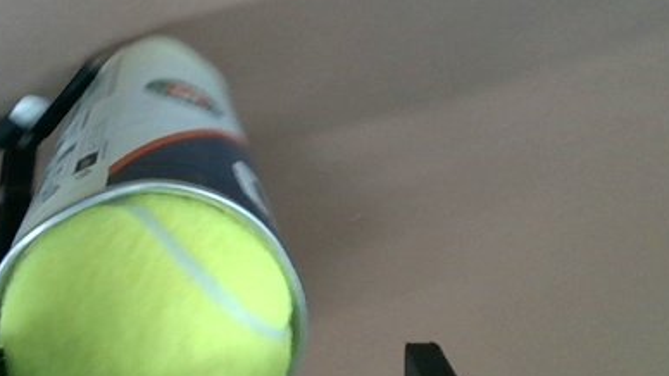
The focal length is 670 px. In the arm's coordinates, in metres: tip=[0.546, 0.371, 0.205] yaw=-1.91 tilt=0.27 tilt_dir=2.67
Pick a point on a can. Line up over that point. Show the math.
Can: pixel (156, 126)
Going straight down, the gripper lands at: (210, 356)
Error right in the picture ≈ -0.018 m
Error up in the picture ≈ 0.040 m
Picture right, in the arm's axes = (cos(yaw), sin(yaw)) = (cos(-1.91), sin(-1.91)) = (-0.333, -0.943)
Picture up, in the arm's axes = (-sin(yaw), cos(yaw)) = (0.943, -0.333)
Move = error right * picture right + error up * picture up = -0.018 * (-0.333, -0.943) + 0.040 * (0.943, -0.333) = (0.044, 0.004) m
Goal = tip + move = (0.546, 0.371) + (0.044, 0.004) = (0.590, 0.375) m
Distance to move = sqrt(0.044^2 + 0.004^2) = 0.044 m
Lined up to begin with (within 0.02 m)? 0.044 >= 0.02, so no
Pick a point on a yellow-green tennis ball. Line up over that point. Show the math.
Yellow-green tennis ball: pixel (143, 330)
Going straight down, the gripper lands at: (210, 356)
Error right in the picture ≈ -0.012 m
Error up in the picture ≈ 0.021 m
Picture right, in the arm's axes = (cos(yaw), sin(yaw)) = (cos(-1.91), sin(-1.91)) = (-0.333, -0.943)
Picture up, in the arm's axes = (-sin(yaw), cos(yaw)) = (0.943, -0.333)
Move = error right * picture right + error up * picture up = -0.012 * (-0.333, -0.943) + 0.021 * (0.943, -0.333) = (0.024, 0.004) m
Goal = tip + move = (0.546, 0.371) + (0.024, 0.004) = (0.570, 0.375) m
Distance to move = sqrt(0.024^2 + 0.004^2) = 0.024 m
Lined up to begin with (within 0.02 m)? 0.024 >= 0.02, so no
